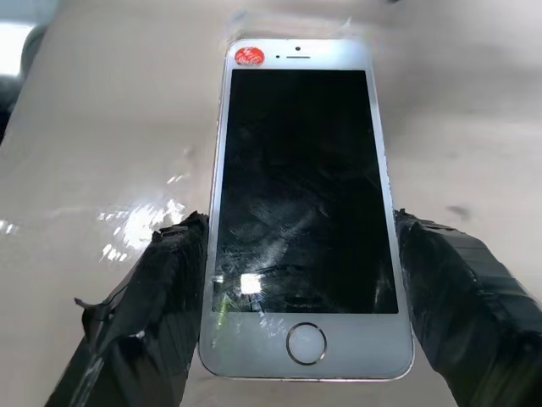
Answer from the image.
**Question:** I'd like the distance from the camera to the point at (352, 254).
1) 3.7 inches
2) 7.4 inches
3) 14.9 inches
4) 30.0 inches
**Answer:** 1

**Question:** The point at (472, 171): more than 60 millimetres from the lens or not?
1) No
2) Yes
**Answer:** 2

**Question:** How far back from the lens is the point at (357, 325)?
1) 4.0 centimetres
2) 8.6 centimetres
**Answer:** 2

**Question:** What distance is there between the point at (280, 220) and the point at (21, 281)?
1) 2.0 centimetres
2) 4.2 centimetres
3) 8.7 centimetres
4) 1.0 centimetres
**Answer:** 3

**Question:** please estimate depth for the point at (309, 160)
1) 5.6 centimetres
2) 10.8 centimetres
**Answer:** 2

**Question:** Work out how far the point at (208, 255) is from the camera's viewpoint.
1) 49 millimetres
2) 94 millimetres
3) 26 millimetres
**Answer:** 2

